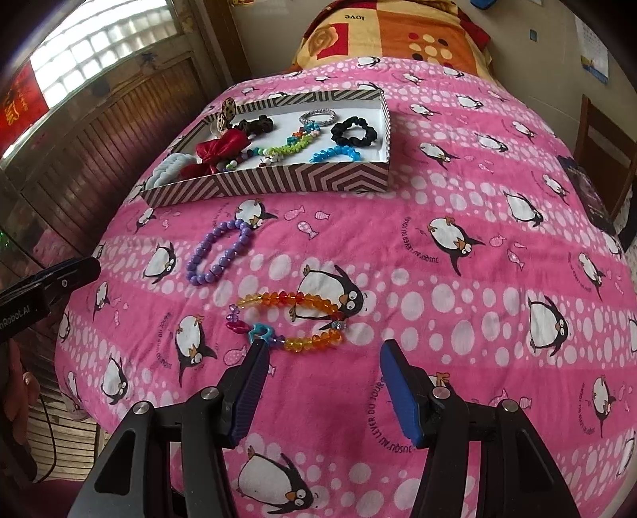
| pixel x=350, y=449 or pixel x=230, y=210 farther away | pixel x=230, y=210 |
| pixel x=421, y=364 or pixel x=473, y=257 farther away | pixel x=473, y=257 |
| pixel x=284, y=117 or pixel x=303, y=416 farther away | pixel x=284, y=117 |
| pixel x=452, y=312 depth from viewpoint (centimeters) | 15.6 |
